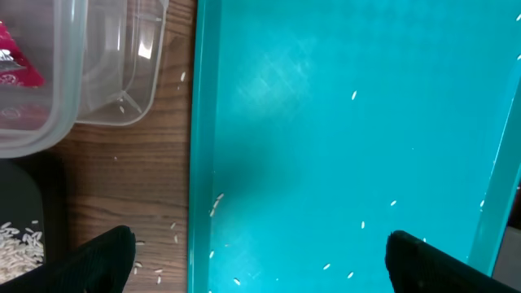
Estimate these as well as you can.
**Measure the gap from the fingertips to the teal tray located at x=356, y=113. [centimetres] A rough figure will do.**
16

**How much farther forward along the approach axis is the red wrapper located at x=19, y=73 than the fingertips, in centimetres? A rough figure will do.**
7

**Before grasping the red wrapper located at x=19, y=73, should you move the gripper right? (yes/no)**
no

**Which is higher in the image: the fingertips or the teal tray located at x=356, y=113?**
the teal tray located at x=356, y=113

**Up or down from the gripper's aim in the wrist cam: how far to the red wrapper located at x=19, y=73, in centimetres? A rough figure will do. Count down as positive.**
-5

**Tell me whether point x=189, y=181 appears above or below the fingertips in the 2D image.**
above

